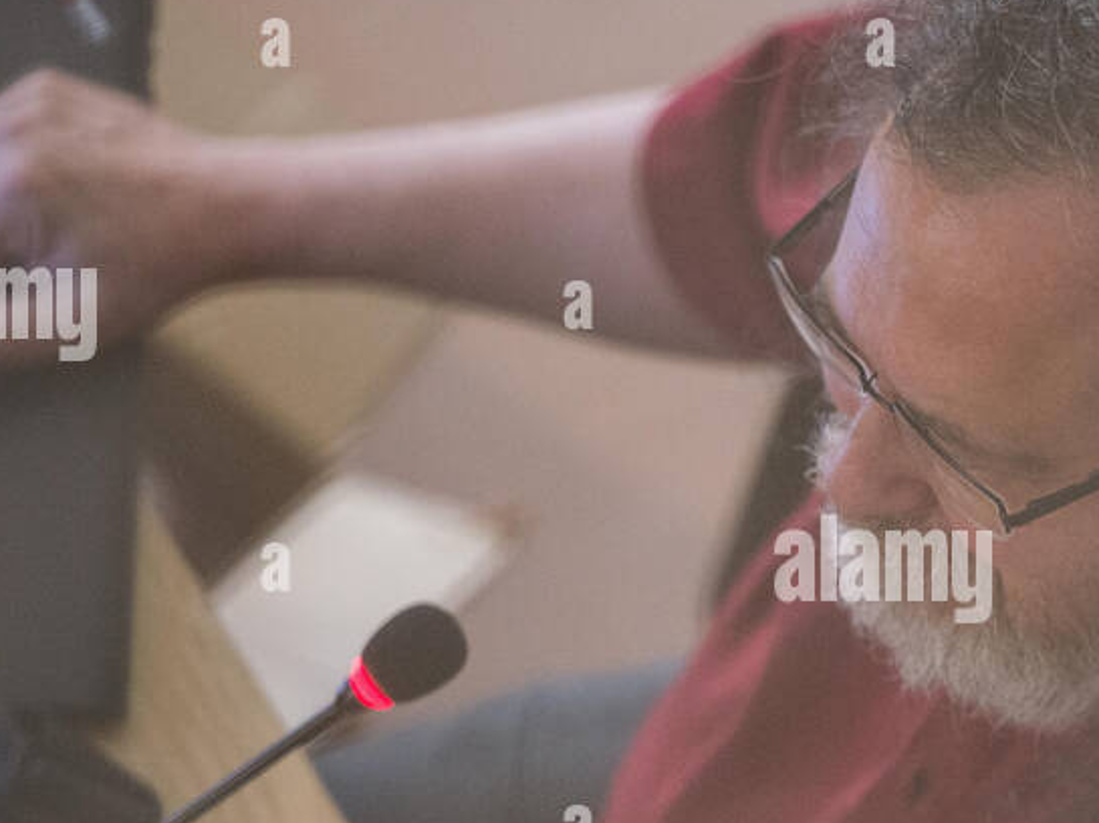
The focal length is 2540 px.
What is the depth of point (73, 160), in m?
1.127
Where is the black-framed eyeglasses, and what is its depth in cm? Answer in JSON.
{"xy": [860, 376], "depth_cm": 94.9}
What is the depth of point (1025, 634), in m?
0.989
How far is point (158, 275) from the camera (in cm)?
114.3
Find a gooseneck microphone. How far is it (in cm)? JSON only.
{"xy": [370, 686], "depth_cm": 95.8}
